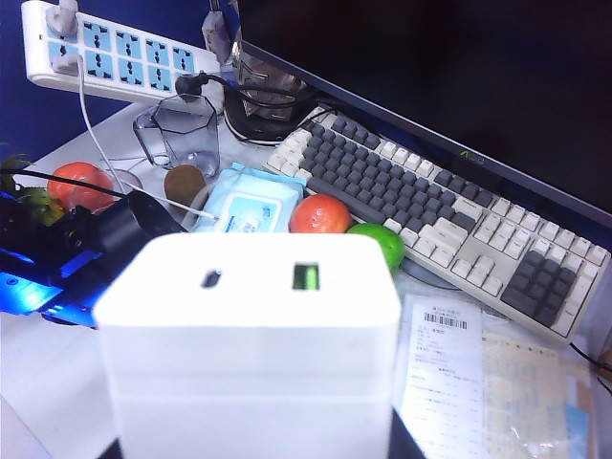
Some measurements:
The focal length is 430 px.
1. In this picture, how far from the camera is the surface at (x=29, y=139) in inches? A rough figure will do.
approx. 25in
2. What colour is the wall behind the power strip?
The wall is dark blue.
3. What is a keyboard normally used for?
It is used for typing text and commands into a computer.
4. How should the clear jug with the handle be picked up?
Grip it gently but firmly by the handle and keep it upright, since it may break if dropped.
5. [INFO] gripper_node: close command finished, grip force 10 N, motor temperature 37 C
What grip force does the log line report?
10 N
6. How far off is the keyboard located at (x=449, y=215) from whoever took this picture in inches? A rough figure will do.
approx. 22in
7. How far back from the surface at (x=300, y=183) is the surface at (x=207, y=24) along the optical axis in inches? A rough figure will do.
approx. 6in
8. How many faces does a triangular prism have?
Five faces
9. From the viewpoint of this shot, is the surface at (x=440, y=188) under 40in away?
yes
